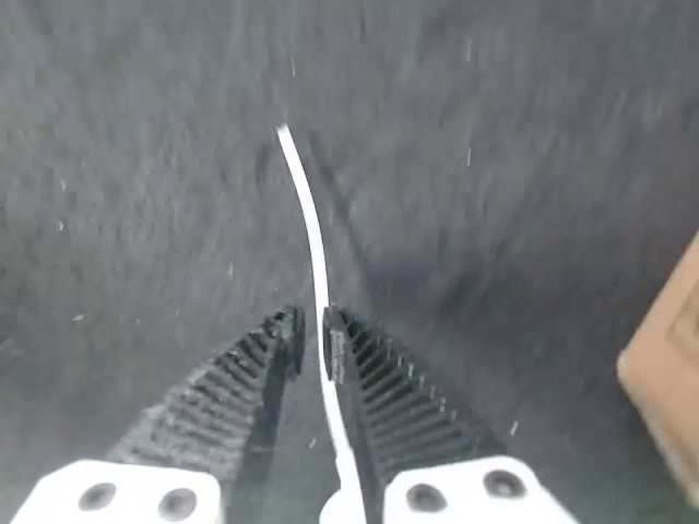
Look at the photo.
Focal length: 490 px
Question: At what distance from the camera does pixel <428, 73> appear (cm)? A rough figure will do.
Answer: around 12 cm

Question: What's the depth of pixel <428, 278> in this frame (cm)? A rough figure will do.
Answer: around 13 cm

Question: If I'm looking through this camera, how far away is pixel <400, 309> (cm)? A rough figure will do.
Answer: around 14 cm

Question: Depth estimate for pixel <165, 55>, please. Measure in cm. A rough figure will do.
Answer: around 13 cm

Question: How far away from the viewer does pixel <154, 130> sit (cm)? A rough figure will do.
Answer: around 14 cm

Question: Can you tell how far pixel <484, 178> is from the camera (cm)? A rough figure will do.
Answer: around 13 cm

